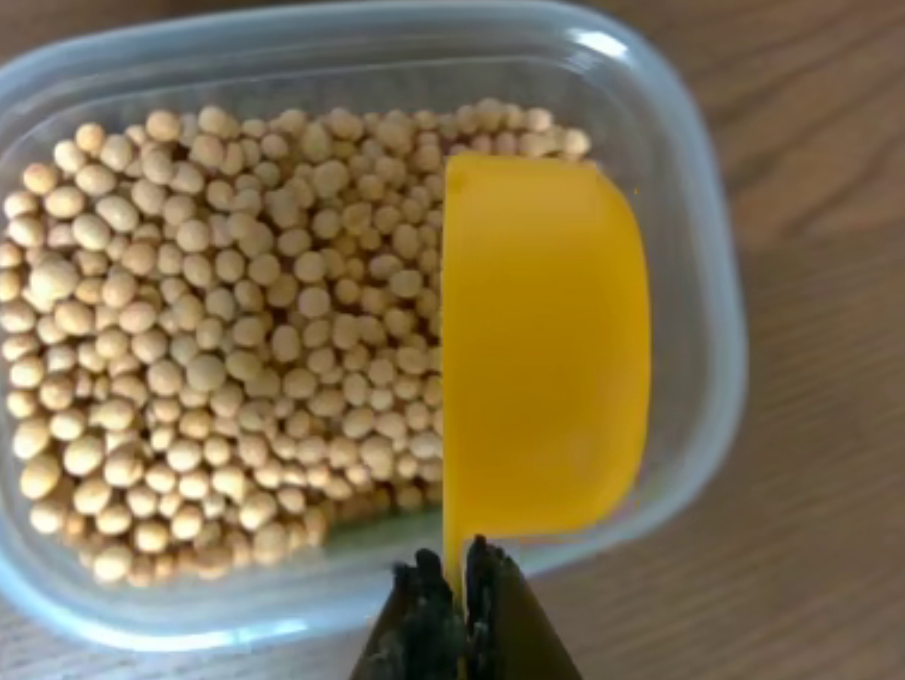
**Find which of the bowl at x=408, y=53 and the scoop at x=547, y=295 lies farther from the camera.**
The bowl.

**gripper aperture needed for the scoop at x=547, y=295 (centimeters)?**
2.8 cm.

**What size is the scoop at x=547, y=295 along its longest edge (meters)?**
0.054 m.

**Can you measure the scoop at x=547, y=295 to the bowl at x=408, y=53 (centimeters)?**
8.2 cm.

